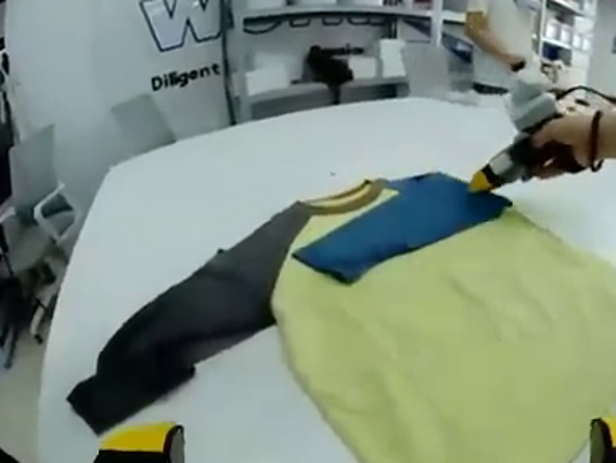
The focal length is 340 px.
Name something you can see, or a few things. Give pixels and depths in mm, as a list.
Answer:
- brown collar [345, 195]: 500 mm
- grey sleeve [181, 331]: 301 mm
- white table [222, 159]: 755 mm
- yellow shirt [472, 353]: 235 mm
- person [498, 15]: 1238 mm

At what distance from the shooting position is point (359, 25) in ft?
8.63

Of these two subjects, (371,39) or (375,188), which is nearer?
(375,188)

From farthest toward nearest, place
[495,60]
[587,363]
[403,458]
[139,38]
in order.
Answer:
1. [139,38]
2. [495,60]
3. [587,363]
4. [403,458]

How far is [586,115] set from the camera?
0.946ft

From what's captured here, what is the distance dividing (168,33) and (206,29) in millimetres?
286

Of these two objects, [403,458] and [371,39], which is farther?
[371,39]

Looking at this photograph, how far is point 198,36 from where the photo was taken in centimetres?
219.7

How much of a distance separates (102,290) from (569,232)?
62.5cm

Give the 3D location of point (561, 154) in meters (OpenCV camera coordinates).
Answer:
(0.299, -0.106, 0.328)

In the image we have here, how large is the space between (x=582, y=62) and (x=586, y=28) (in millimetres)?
544

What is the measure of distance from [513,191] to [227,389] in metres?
0.49

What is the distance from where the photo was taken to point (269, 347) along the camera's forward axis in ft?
0.92

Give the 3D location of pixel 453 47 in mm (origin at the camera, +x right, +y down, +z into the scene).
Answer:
(1370, -1970, 2985)

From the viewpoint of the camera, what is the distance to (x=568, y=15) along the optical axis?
2.75 meters

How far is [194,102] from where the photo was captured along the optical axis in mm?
2409

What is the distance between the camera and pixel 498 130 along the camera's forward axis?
79.9 cm

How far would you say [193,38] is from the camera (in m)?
2.19
